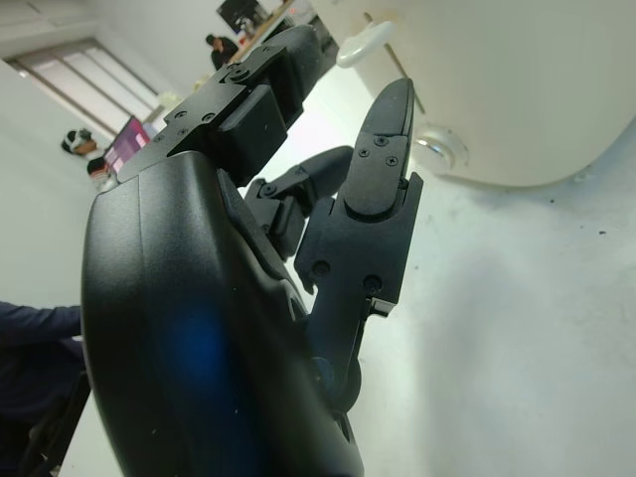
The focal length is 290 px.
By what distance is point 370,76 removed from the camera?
177mm

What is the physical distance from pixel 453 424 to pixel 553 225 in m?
0.11

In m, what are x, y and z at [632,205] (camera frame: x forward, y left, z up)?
(0.134, -0.151, 0.012)

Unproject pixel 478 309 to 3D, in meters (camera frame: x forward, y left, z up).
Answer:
(0.155, -0.089, -0.041)

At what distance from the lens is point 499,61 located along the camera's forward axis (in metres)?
0.12

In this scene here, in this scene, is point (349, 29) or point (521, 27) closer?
point (521, 27)

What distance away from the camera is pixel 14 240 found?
1.92 m

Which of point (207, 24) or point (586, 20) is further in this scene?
point (207, 24)

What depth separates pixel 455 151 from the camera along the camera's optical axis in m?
0.17

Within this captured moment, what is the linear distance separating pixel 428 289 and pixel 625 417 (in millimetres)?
96

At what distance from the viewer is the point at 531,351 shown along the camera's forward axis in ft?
0.43

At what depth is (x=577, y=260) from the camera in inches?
5.42

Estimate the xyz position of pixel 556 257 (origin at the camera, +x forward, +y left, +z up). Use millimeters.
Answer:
(145, -121, -13)

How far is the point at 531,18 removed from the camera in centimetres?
10.7

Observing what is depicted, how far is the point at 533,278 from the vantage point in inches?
5.76

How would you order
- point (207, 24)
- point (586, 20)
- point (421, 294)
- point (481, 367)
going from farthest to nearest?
1. point (207, 24)
2. point (421, 294)
3. point (481, 367)
4. point (586, 20)

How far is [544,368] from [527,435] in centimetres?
2.8

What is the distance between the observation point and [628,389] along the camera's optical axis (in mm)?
103

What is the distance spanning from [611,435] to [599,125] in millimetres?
130

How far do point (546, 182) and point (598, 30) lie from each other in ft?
0.24

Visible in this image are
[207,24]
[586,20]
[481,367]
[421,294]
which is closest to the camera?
[586,20]

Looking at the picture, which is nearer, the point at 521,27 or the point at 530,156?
the point at 521,27

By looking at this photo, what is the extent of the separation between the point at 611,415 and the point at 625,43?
0.474 ft
